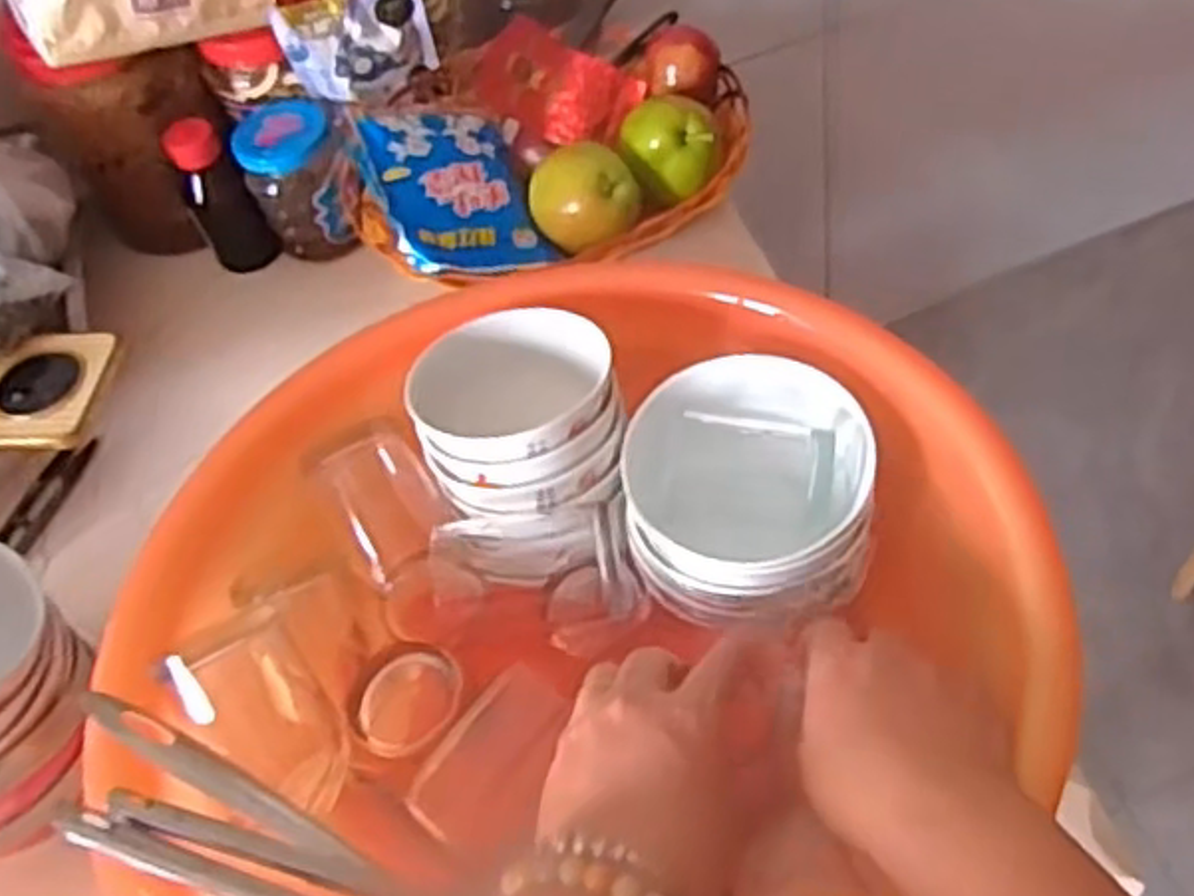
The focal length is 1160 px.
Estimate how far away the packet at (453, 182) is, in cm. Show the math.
Endpoints: (352, 117), (553, 258)
Actual span ~ 15.0 cm
Span in the image = sqrt((553 - 352)**2 + (258 - 117)**2) = 246 px
Distance from the camera = focal length * actual span / span in the image = 1160 * 15.0 / 246 = 70.7 cm
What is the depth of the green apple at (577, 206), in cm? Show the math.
Endpoints: (527, 199), (643, 199)
Actual span ~ 7.0 cm
Span in the image = 643 - 527 = 116 px
Distance from the camera = focal length * actual span / span in the image = 1160 * 7.0 / 116 = 70.0 cm
